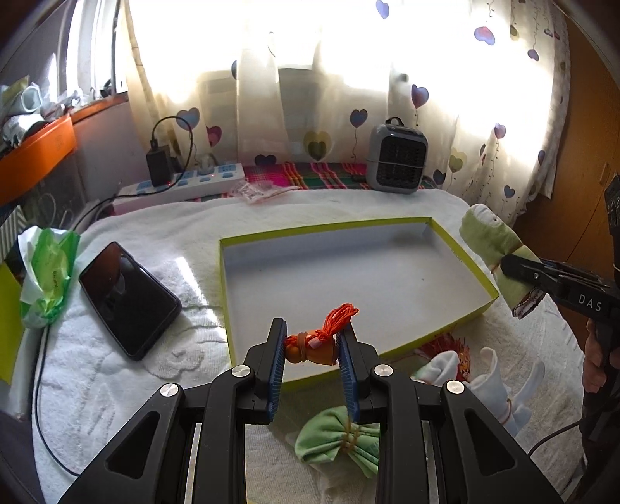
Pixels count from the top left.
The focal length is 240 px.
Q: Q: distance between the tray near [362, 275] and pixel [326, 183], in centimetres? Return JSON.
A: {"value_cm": 25.4}
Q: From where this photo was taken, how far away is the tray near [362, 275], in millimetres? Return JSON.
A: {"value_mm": 253}
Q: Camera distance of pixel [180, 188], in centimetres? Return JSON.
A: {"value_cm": 34.5}
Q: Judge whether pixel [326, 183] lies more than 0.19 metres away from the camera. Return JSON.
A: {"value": true}
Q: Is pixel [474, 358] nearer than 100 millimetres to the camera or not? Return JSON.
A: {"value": false}
